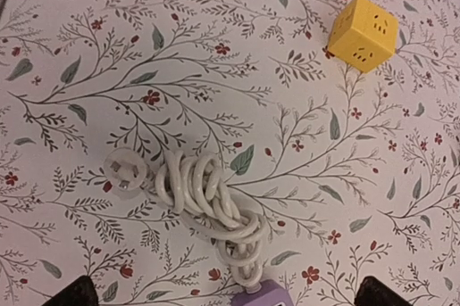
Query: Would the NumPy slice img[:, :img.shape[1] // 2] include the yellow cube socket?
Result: no
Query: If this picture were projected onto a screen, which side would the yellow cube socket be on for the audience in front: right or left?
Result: right
